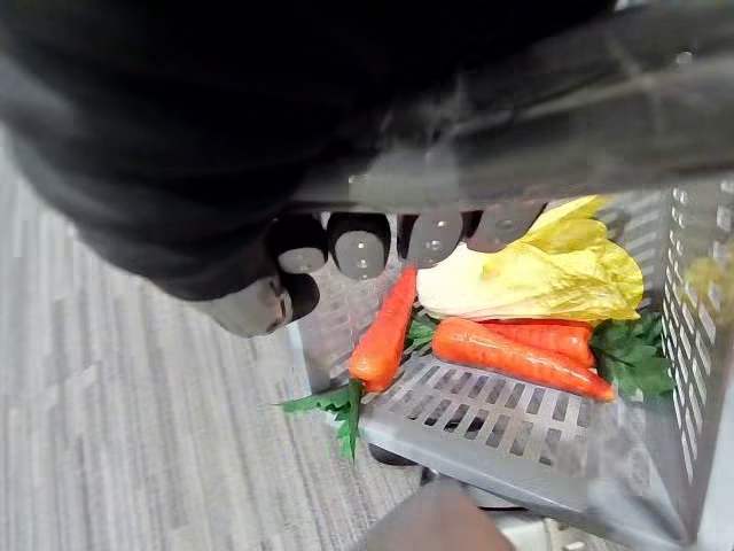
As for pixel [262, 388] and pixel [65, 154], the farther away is pixel [262, 388].
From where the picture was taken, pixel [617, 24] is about 0.04 meters away.
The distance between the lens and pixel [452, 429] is 0.24 meters.
